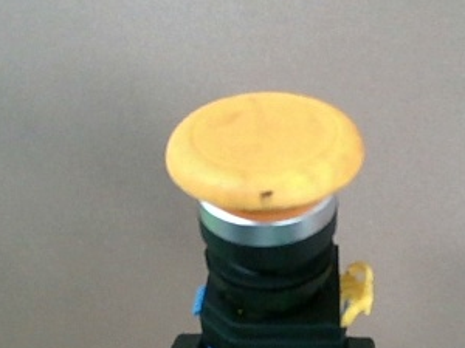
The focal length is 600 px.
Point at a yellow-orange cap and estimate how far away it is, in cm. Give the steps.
Position in the image: (267, 152)
Opposite edges: (166, 155), (363, 155)
Size in pixels = 363 - 166 = 197 px
Real size ≈ 3.7 cm
Depth = focal length · real size / size in pixels = 600 · 3.7 / 197 = 11.3 cm
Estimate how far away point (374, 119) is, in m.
0.278
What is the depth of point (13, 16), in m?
0.307
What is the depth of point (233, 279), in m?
0.124
